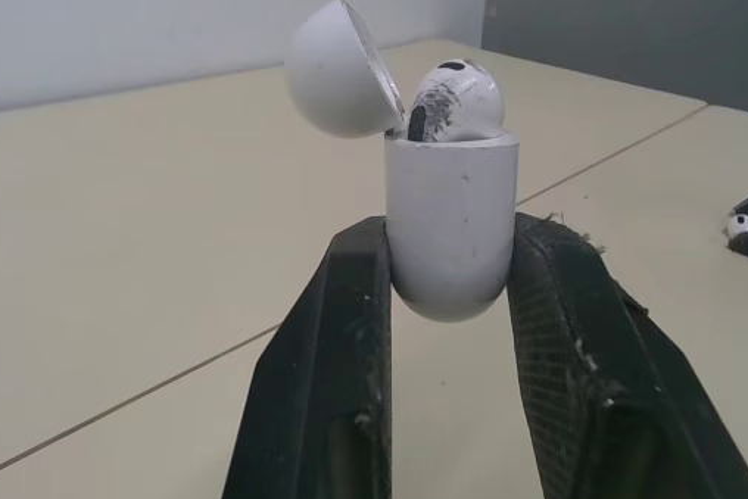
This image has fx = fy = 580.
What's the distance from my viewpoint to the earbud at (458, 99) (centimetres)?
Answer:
8.2 centimeters
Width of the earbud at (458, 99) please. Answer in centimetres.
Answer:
1.3 centimeters
